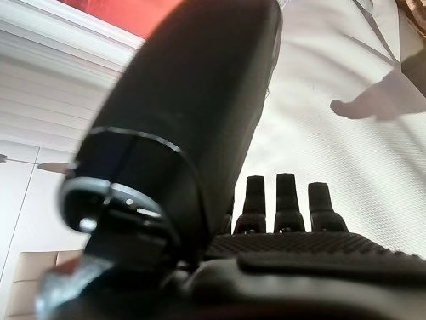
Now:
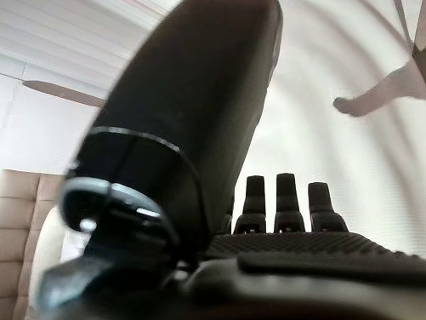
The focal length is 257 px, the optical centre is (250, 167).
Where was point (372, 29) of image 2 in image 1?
[359, 56]
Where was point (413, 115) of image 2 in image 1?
[418, 120]
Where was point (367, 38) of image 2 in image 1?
[357, 64]
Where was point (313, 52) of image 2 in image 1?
[311, 83]
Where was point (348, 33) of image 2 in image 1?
[338, 63]
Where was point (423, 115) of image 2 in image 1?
out of view
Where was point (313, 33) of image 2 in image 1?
[307, 68]
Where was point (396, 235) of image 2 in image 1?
out of view
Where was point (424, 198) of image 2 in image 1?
out of view
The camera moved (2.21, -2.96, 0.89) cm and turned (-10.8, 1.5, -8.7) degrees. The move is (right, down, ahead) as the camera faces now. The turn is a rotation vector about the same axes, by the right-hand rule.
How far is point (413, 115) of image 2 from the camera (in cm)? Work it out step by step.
Same point in image 1: (418, 120)
Lens distortion: small
Corrected for the turn = (418, 120) rotated by (10.8, -1.5, 8.7) degrees = (425, 96)
Disparity in y = 96 - 115 = -19 px
Pixels from centre = 96 - 167 = -71 px
Depth = (focal length * move down - pixels from centre * move ahead) / disparity = (257 * (-2.96) - (-71) * 0.89) / (-19) = (-760.72 - (-63.19)) / (-19) = -697.53 / (-19) = 36.7 cm
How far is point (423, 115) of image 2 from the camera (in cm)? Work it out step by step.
Same point in image 1: out of view, so can't triangulate
Depth ≈ 37.5 cm
